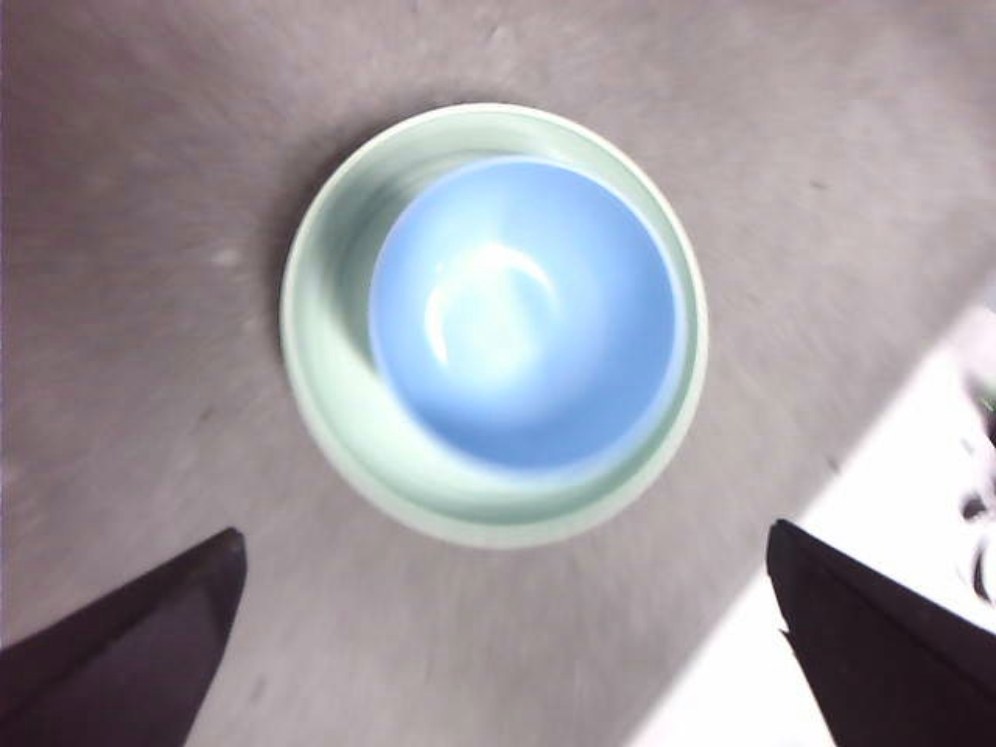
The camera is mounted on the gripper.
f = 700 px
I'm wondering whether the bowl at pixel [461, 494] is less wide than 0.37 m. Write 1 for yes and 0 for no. 1
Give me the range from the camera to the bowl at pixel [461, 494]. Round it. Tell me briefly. Along the camera's viewing axis, the bowl at pixel [461, 494] is 33 cm out.
